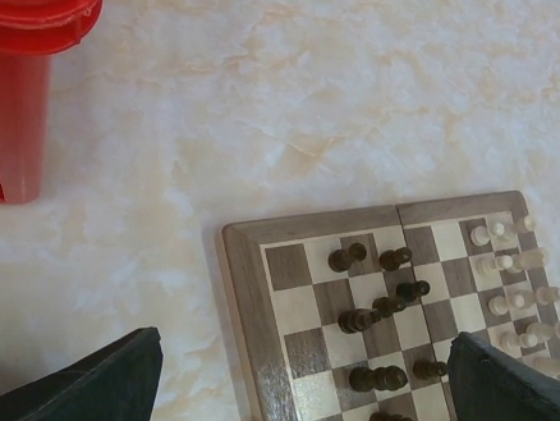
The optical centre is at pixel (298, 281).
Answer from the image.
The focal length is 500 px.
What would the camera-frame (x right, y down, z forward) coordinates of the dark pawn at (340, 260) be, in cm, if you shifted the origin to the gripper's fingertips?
[2.9, -3.4, 20.8]
